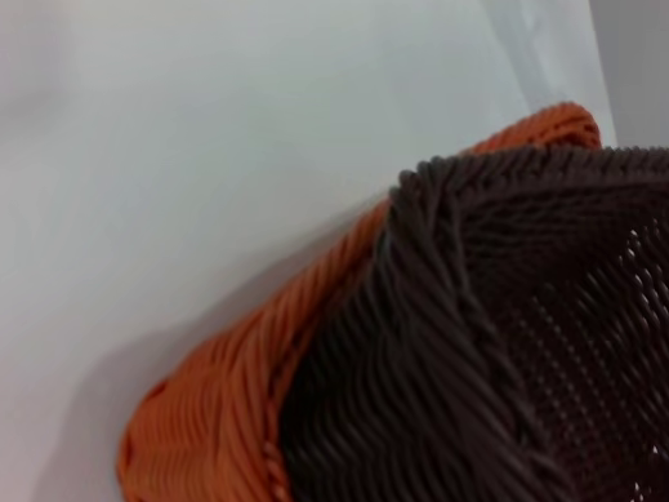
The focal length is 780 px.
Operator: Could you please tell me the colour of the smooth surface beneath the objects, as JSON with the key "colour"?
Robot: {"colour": "white"}
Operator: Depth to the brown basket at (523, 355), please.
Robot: 412 millimetres
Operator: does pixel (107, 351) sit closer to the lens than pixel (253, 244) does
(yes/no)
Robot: yes
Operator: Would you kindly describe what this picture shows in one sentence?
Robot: A close-up shows a dark brown woven basket in front of an orange woven one, against a smooth pale surface.
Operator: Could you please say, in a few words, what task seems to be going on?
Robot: Unclear, perhaps handling woven baskets.
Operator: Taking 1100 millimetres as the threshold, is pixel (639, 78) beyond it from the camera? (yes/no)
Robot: no
